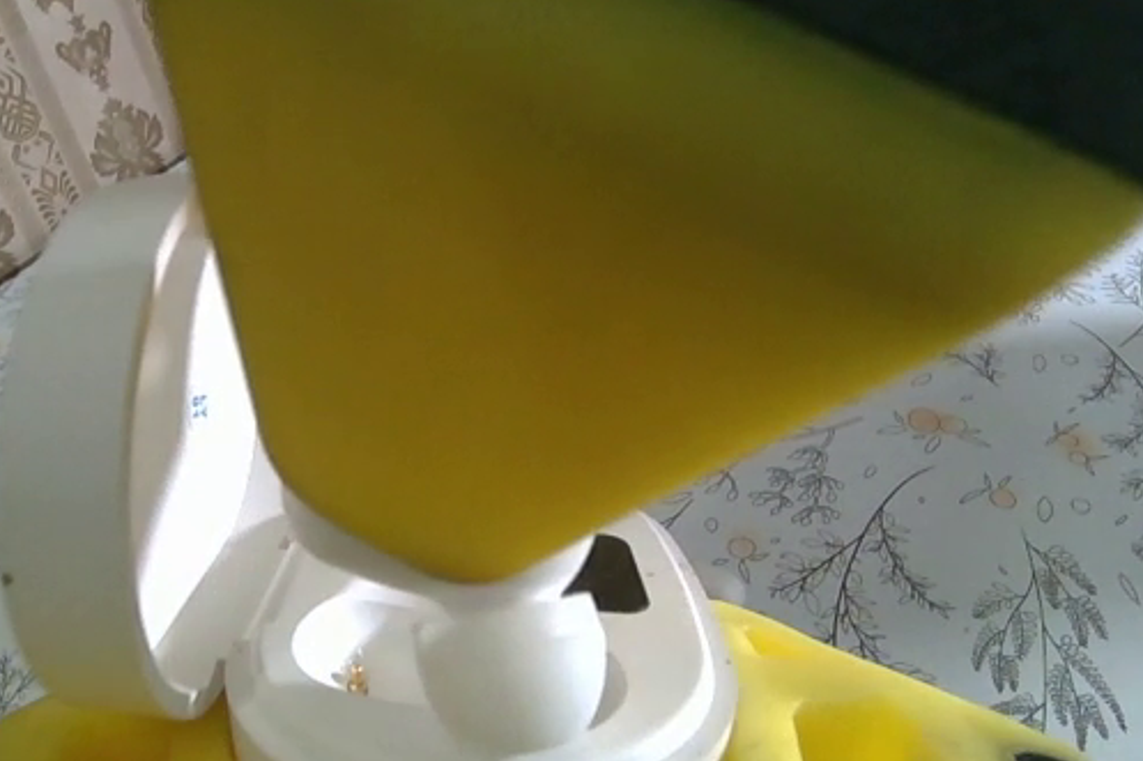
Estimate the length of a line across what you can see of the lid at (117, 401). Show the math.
Physical size ~ 3.4 cm
Edge pixels: (84, 202), (170, 715)
Apparent size = sqrt((170 - 84)**2 + (715 - 202)**2) = 520 px
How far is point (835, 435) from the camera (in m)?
0.337
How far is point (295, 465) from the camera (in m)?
0.048
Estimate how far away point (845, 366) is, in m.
0.031
